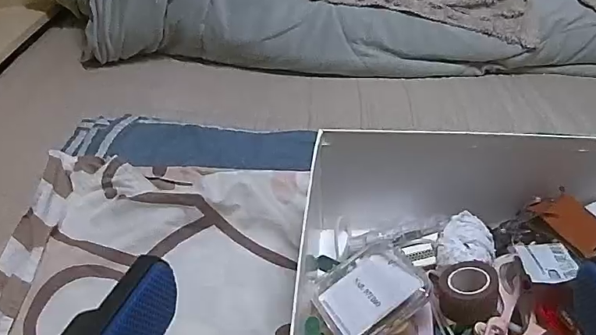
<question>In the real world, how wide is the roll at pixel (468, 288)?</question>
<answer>44 millimetres</answer>
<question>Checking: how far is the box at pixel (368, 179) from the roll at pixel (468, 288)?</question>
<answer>136 millimetres</answer>
